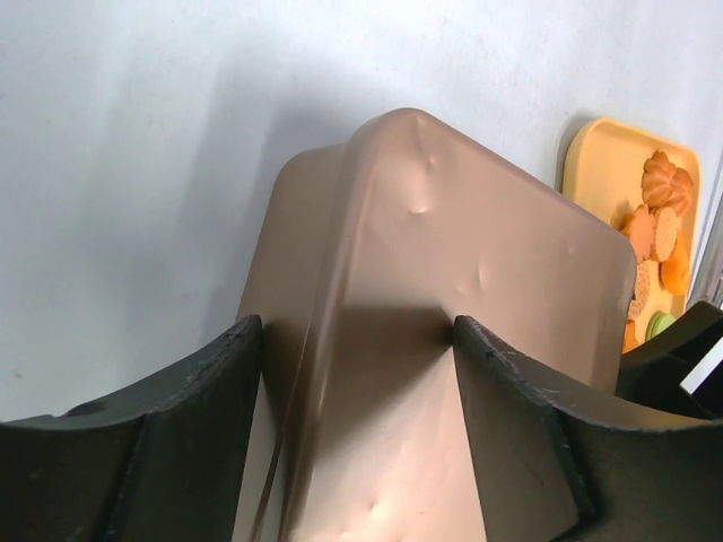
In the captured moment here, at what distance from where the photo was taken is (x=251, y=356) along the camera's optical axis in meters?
0.13

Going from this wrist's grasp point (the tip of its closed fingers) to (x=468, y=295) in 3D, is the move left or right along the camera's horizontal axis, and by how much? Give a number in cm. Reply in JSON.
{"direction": "right", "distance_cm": 3.6}

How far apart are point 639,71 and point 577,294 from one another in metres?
0.24

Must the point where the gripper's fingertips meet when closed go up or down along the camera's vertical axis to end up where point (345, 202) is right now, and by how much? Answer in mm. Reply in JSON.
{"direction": "up", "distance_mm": 37}

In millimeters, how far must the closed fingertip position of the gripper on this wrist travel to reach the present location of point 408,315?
23

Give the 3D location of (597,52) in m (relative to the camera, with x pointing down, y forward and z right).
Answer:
(-0.149, 0.292, 0.155)

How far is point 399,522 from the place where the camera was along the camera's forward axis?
0.14 meters

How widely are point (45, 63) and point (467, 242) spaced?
0.13 meters

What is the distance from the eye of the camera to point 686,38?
372mm

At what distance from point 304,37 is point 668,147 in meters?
0.33

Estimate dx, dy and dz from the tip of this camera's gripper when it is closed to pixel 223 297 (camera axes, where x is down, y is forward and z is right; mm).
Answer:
(-9, 13, -50)

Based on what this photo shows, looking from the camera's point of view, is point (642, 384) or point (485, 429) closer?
point (485, 429)

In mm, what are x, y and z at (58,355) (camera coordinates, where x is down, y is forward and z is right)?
(25, 133, -94)

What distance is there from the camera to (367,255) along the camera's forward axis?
12.1 centimetres

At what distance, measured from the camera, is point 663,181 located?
1.150ft

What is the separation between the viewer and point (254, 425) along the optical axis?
131 millimetres

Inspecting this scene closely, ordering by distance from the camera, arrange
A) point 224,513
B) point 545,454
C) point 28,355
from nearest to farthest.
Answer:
1. point 545,454
2. point 224,513
3. point 28,355

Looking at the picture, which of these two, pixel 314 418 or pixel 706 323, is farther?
pixel 706 323

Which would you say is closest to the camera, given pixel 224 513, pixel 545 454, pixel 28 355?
pixel 545 454

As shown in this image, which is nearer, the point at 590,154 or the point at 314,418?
the point at 314,418

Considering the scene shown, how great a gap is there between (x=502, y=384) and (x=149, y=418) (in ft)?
0.23

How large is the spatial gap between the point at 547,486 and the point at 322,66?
16.3 cm

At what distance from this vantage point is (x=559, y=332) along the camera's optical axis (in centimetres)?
18.3

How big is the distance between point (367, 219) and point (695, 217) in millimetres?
414

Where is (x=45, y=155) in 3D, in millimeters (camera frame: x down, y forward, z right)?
(-34, 125, -92)

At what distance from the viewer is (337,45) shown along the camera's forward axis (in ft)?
0.58

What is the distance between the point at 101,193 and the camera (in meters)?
0.14
